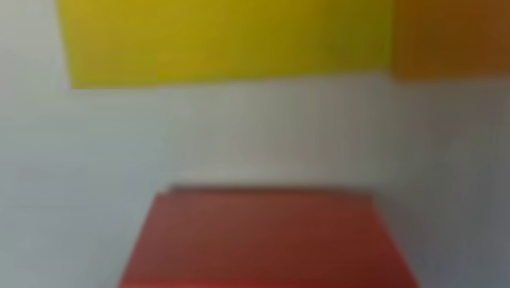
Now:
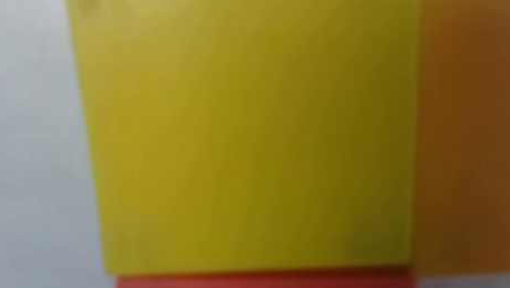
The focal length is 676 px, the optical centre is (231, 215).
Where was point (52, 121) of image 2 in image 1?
out of view
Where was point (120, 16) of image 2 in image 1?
out of view
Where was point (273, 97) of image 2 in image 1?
out of view
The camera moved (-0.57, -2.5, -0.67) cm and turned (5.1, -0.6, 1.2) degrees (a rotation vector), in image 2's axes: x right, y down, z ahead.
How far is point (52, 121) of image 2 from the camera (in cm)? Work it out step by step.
Match in image 1: out of view, so can't triangulate
Depth by eye ≈ 13.5 cm
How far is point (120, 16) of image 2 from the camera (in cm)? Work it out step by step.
Match in image 1: out of view, so can't triangulate
Depth by eye ≈ 8.7 cm
